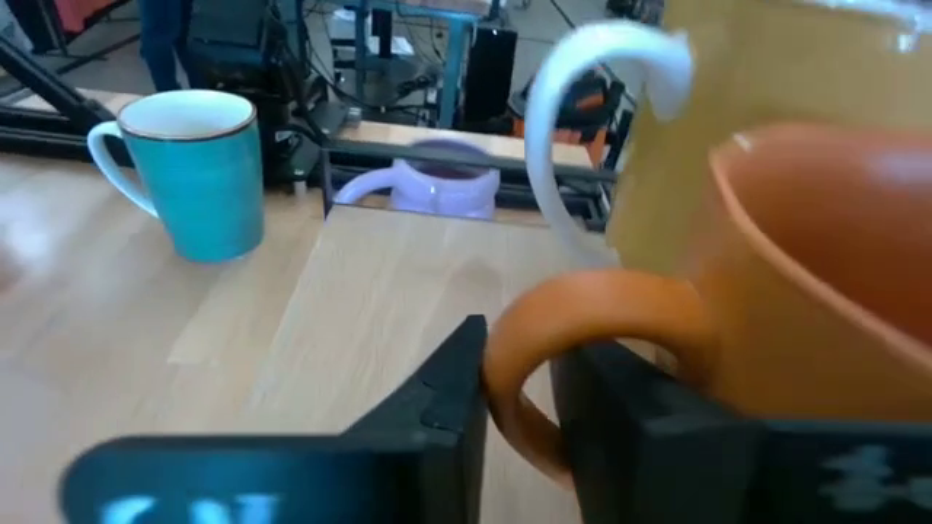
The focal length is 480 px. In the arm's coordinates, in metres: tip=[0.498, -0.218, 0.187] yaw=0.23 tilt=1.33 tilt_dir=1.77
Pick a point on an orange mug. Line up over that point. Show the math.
Orange mug: pixel (757, 277)
Going straight down, the gripper lands at: (481, 455)
Gap right in the picture ≈ 0.023 m
Gap up in the picture ≈ -0.027 m, after correcting for the viewing angle (in raw pixels, the point is above the landing spot)
Picture right, in the arm's axes = (cos(yaw), sin(yaw)) = (cos(0.23), sin(0.23)) = (0.974, 0.228)
Picture up, in the arm's axes = (-sin(yaw), cos(yaw)) = (-0.228, 0.974)
Move = gap right × picture right + gap up × picture up = 0.023 × (0.974, 0.228) + (-0.027) × (-0.228, 0.974) = (0.029, -0.021) m
Goal = tip + move = (0.498, -0.218) + (0.029, -0.021) = (0.527, -0.239) m
Distance to move = √(0.029² + (-0.021)²) = 0.036 m
Lined up before the move (within 0.02 m)? 0.036 ≥ 0.02, so no
